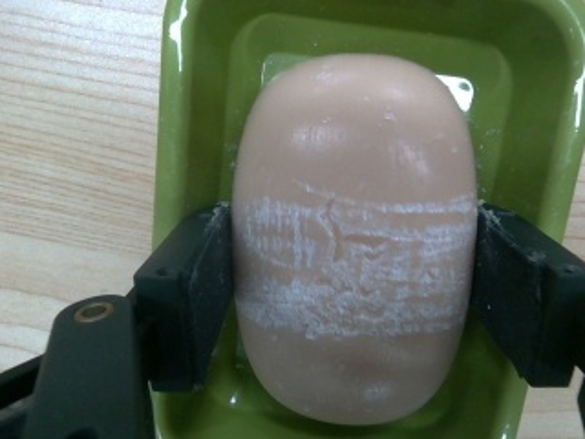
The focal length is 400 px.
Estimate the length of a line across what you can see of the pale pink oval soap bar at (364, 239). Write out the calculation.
Physical size ~ 5.1 cm
Endpoints: (234, 239), (474, 239)
Apparent size = 474 - 234 = 240 px
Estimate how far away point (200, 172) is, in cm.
8.8
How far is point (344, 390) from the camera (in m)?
0.09
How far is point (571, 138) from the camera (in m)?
0.09
